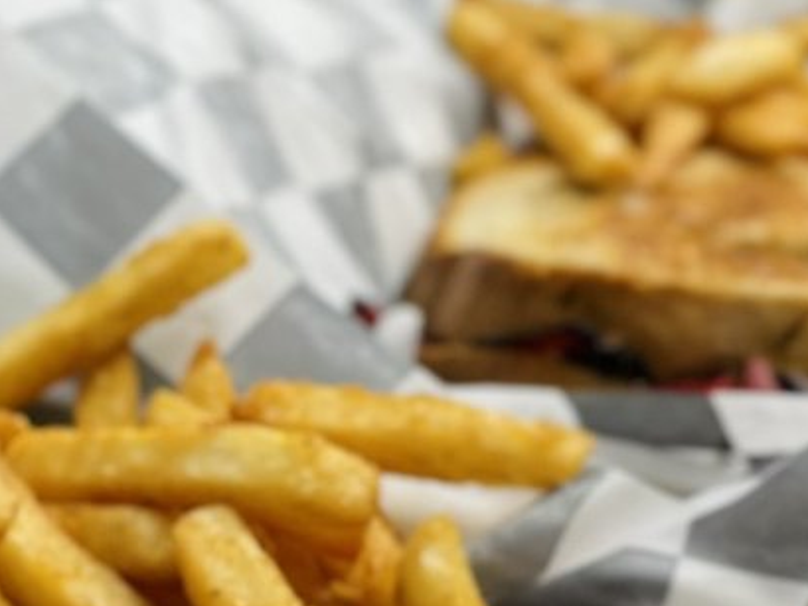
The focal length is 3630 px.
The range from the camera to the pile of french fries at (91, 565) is 534 mm.
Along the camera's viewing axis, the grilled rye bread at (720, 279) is 690 mm out.
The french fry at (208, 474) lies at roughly 527 mm from the camera.
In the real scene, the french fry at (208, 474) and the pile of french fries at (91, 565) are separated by 23 mm, point to point.
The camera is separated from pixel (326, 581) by 546 mm.
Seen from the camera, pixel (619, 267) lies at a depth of 694 mm.
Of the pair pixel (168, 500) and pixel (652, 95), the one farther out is pixel (652, 95).
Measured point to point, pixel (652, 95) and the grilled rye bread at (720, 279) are 90 mm apart.
